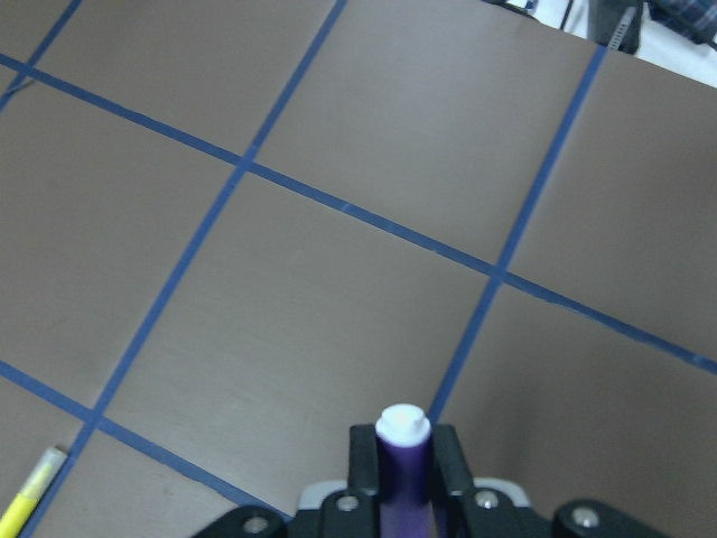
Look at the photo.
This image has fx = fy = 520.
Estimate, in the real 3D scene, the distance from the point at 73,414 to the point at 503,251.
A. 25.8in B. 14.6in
B
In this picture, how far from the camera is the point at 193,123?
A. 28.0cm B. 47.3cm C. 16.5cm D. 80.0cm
B
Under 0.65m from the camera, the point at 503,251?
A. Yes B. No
A
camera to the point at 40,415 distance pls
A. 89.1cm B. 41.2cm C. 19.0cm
B
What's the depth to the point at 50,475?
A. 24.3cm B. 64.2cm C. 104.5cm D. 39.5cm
D
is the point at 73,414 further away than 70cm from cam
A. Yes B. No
B
